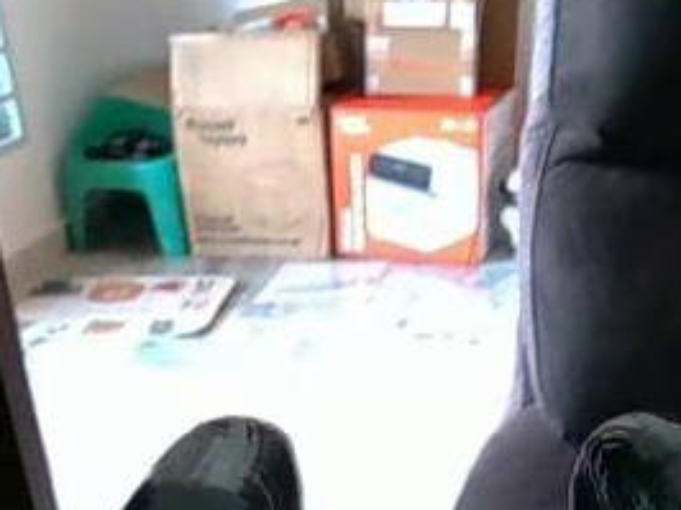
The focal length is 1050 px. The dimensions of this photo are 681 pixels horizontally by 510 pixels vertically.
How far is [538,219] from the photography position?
2.370 ft

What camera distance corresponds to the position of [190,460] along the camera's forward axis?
83 mm

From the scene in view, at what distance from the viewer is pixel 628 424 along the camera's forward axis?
96mm

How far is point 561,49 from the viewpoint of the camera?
71.4 cm

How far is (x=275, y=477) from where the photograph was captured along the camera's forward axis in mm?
86

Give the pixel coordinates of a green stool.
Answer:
(165, 196)

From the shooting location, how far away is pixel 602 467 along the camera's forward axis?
9.5 centimetres

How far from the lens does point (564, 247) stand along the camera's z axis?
0.696 m
